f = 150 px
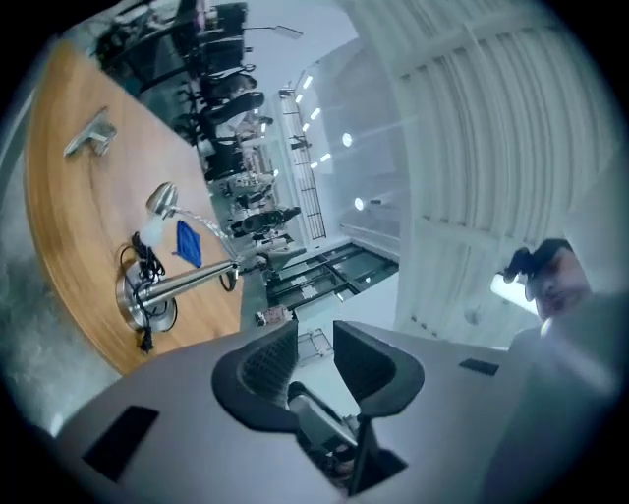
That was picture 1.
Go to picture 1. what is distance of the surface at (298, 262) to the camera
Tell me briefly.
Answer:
Roughly 18.8 feet from the viewpoint.
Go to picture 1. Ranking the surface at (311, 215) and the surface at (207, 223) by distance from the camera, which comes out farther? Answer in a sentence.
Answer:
I'd go with the surface at (311, 215).
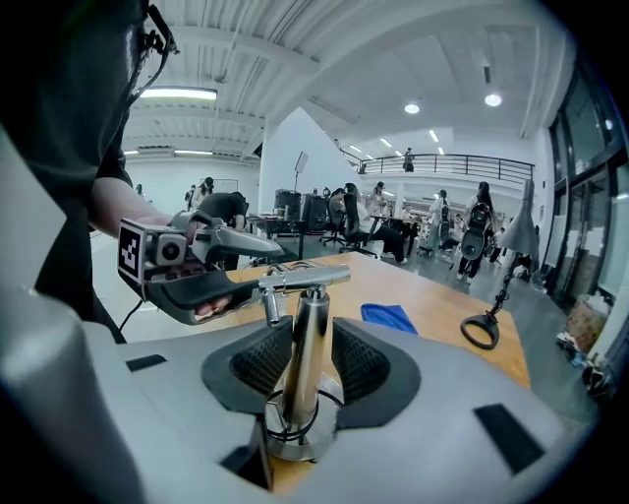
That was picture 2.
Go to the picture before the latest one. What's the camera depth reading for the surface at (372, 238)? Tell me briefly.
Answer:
17.1 feet, roughly.
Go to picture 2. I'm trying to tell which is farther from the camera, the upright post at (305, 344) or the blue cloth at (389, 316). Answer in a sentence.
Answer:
The blue cloth is more distant.
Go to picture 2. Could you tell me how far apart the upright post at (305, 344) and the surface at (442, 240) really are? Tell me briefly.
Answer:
Around 12.9 feet.
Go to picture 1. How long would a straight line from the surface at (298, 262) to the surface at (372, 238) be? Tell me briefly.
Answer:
~9.7 feet
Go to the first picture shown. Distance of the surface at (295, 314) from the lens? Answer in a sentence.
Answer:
It's roughly 11.8 feet from the lens.
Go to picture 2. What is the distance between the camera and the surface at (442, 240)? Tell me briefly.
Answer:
Approximately 8.9 feet.
